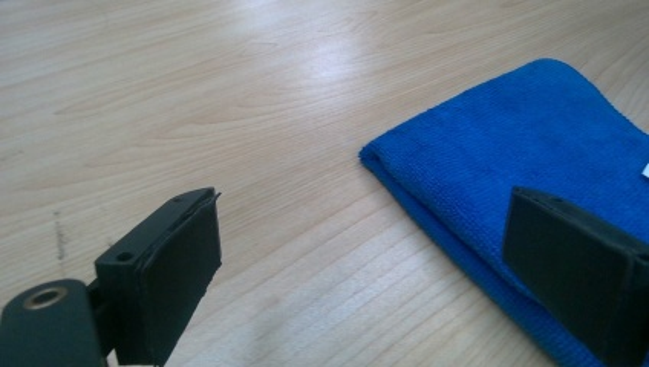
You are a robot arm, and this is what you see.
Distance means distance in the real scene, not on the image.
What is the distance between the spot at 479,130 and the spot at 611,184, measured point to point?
2.7 inches
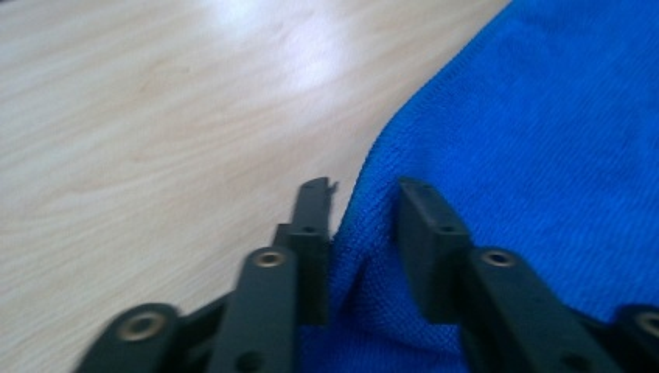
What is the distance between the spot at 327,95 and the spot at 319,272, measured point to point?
5.6 inches
